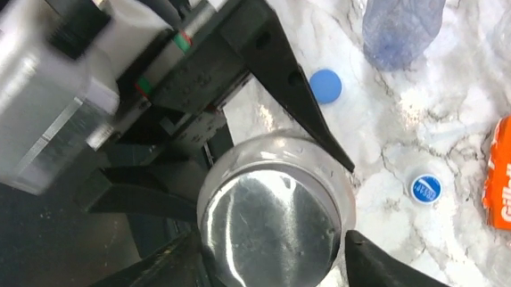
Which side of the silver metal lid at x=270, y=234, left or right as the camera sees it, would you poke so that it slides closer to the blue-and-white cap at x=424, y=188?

Left

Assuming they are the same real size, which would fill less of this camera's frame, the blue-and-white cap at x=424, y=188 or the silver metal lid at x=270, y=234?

The blue-and-white cap

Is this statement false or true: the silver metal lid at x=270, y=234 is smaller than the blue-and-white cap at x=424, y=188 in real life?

False

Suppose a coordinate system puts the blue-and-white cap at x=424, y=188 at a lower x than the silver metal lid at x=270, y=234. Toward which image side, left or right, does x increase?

Left

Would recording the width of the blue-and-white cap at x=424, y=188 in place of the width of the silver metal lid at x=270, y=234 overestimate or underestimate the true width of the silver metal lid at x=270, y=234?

Underestimate

